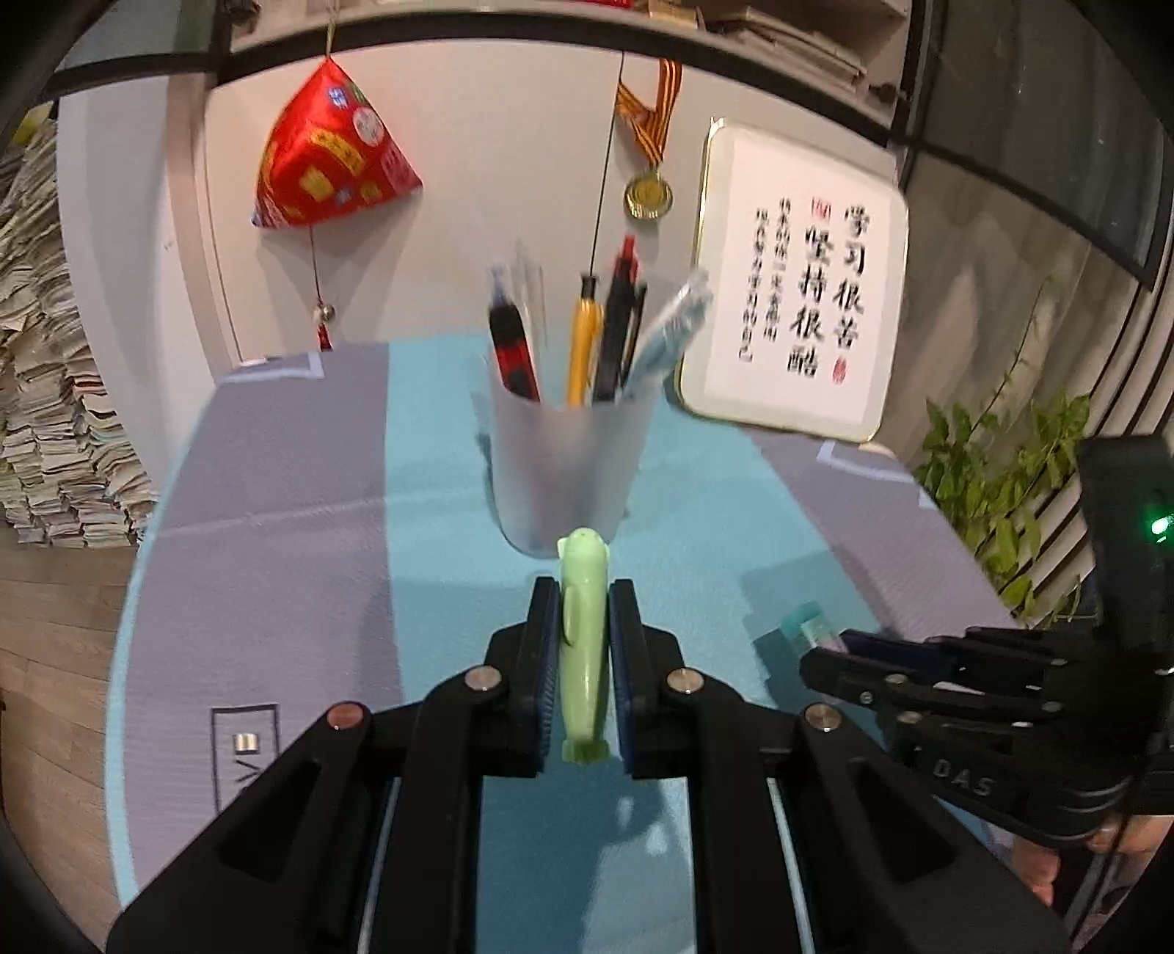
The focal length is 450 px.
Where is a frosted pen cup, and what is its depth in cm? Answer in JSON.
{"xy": [566, 463], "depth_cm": 18.2}
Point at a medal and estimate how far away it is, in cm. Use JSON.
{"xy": [650, 195], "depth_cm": 49.7}
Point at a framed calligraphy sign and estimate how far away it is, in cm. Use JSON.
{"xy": [800, 294], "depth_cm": 29.9}
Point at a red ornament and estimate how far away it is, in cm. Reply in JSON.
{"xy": [331, 147], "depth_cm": 27.1}
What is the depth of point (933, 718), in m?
0.085
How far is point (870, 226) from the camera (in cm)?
27.7
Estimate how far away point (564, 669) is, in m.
0.107
